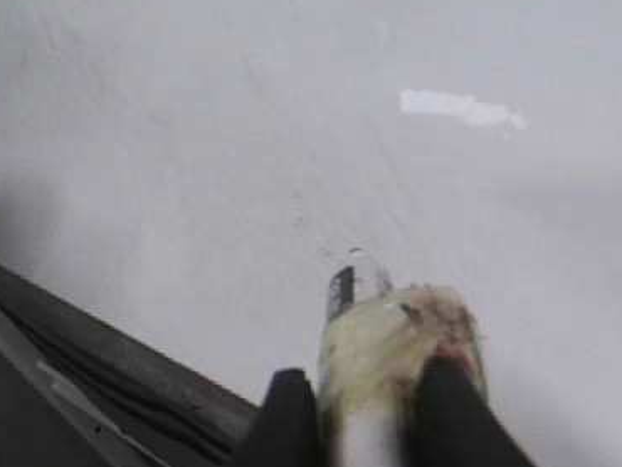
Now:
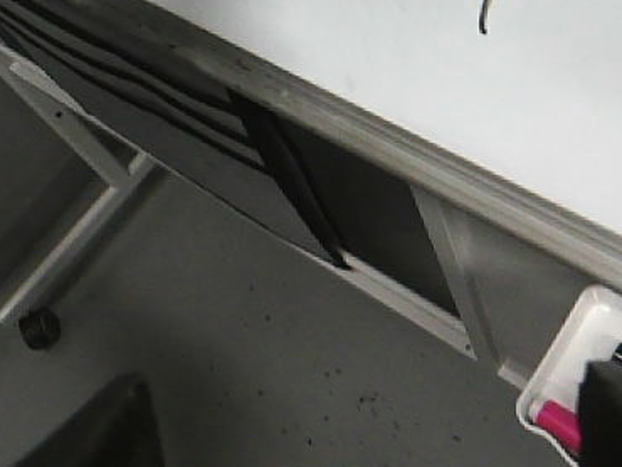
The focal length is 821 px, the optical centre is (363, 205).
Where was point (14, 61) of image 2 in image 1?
[55, 380]
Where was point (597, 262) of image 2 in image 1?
out of view
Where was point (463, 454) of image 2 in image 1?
out of view
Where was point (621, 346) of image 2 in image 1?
out of view
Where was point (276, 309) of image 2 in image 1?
out of view
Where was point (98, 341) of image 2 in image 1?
out of view
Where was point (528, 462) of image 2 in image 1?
out of view
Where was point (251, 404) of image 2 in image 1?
out of view
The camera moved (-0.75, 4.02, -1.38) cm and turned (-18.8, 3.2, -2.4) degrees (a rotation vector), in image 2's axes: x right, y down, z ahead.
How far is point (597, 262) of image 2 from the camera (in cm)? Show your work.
In image 1: out of view, so can't triangulate
Estimated depth ≈ 29.6 cm
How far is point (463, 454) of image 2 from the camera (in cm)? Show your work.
In image 1: out of view, so can't triangulate
Estimated depth ≈ 111.4 cm
